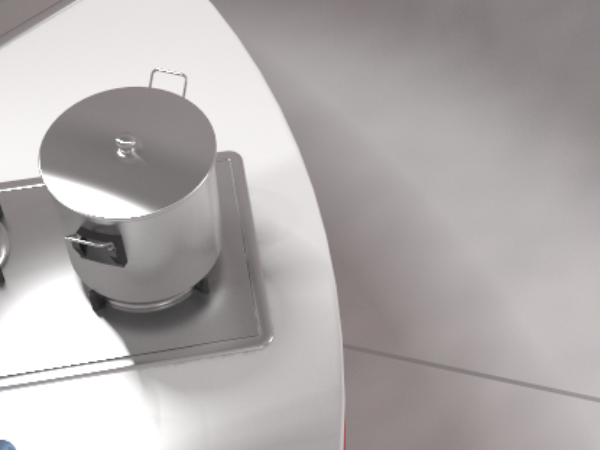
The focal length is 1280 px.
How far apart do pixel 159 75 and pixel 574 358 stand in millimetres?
1124

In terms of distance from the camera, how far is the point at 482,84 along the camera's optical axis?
9.60 ft

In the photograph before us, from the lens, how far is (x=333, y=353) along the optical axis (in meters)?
1.47

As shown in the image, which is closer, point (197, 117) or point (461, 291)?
point (197, 117)

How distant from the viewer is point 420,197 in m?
2.73

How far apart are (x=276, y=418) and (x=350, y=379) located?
1.05 metres

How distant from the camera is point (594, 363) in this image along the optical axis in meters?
2.46

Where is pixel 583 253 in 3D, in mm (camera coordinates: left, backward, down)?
(-587, -2623, 60)

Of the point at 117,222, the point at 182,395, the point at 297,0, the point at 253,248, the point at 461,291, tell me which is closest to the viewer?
the point at 117,222

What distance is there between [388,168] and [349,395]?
57cm

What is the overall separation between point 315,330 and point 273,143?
292 millimetres

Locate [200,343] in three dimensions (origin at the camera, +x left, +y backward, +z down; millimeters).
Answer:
(112, -1477, 135)

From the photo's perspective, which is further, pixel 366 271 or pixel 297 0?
pixel 297 0

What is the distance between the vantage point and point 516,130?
2.84 metres

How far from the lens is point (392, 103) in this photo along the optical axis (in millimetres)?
2899

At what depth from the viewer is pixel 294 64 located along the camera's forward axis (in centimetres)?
298

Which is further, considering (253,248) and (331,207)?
(331,207)

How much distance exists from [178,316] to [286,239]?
0.17 m

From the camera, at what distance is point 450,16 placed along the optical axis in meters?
3.07

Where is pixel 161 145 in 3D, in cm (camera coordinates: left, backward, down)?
(15, -139, -9)

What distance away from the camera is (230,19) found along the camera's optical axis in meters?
3.08

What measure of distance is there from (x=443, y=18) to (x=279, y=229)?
1.61 meters

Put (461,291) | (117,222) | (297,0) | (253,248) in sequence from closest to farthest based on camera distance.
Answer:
(117,222) → (253,248) → (461,291) → (297,0)
